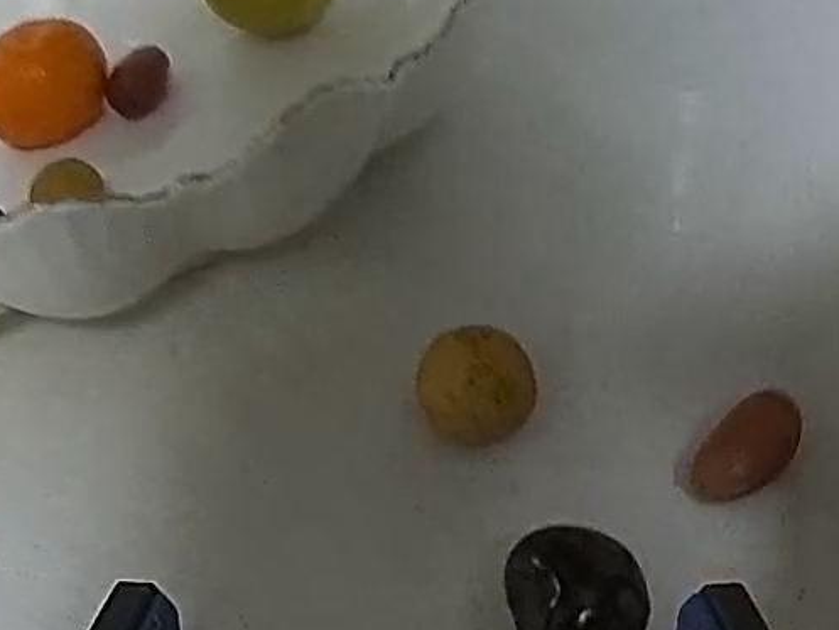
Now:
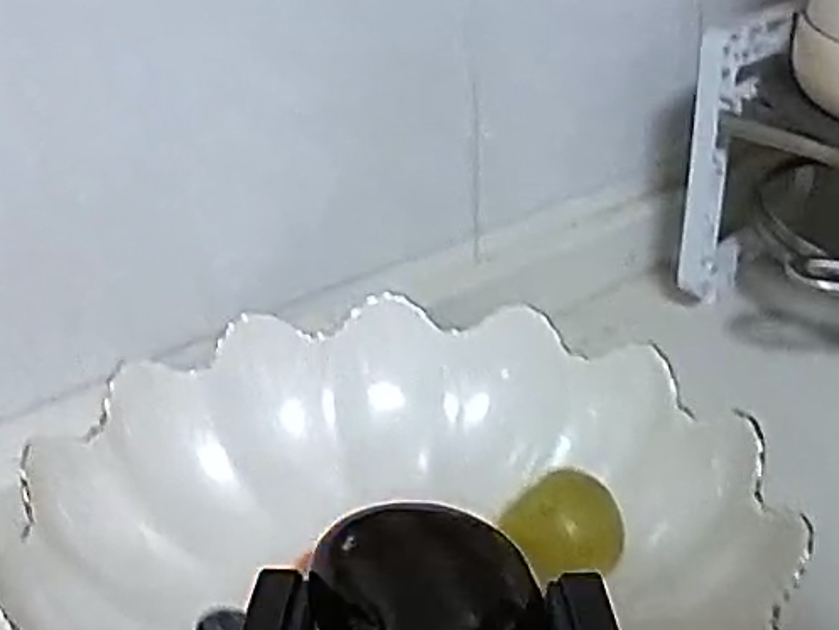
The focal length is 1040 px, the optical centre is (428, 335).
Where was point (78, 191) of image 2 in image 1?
out of view
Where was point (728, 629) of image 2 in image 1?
out of view
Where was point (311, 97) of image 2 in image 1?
out of view
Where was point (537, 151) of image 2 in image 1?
out of view
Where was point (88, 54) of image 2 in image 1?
out of view
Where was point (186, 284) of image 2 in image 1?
out of view
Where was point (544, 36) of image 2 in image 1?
out of view
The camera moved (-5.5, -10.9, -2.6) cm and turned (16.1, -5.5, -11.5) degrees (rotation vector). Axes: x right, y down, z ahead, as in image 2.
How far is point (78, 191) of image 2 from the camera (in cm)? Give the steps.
Match in image 1: out of view, so can't triangulate
Depth ~ 39.4 cm
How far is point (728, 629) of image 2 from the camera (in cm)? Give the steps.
Match in image 1: out of view, so can't triangulate
Depth ~ 33.4 cm
